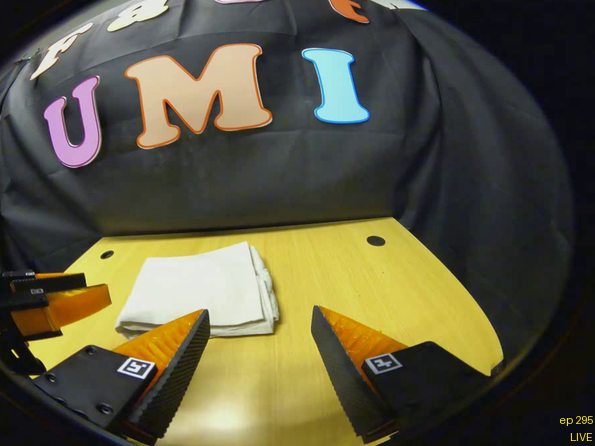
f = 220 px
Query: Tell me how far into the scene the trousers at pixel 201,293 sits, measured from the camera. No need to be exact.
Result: 37 centimeters
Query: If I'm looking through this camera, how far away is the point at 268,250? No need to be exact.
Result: 56 centimeters
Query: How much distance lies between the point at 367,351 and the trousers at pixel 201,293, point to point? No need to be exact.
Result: 37 centimeters
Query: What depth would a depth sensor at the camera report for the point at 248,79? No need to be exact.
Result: 42 centimeters
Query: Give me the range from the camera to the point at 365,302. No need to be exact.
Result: 39 centimeters
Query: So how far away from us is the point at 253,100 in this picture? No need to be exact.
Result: 46 centimeters
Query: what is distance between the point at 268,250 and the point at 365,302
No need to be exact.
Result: 29 centimeters
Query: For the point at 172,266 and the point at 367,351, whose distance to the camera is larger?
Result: the point at 172,266
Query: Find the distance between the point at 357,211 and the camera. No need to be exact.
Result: 69 centimeters
